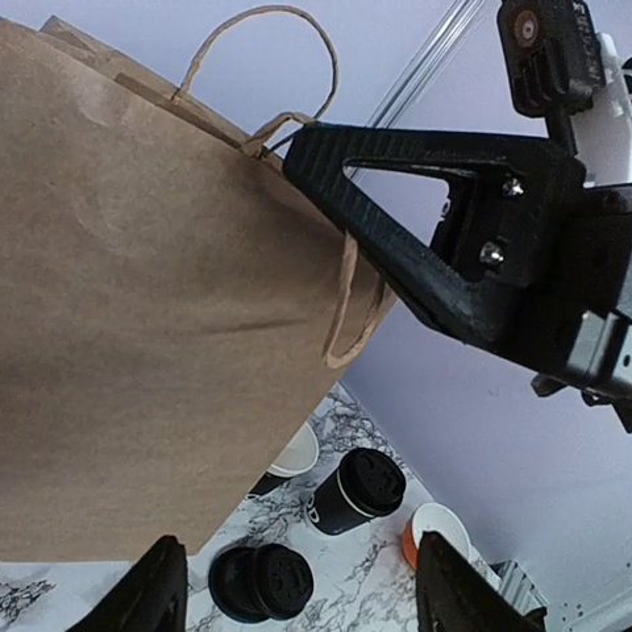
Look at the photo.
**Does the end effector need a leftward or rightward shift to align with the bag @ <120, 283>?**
left

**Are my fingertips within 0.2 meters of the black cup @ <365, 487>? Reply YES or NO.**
NO

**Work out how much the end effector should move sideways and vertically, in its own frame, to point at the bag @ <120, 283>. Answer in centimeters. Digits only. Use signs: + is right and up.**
[-5.9, 4.1]

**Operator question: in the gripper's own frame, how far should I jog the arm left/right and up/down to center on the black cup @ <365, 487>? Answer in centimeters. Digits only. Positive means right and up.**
[7.4, -26.7]

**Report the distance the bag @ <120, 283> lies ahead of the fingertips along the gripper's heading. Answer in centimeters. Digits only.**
7.0

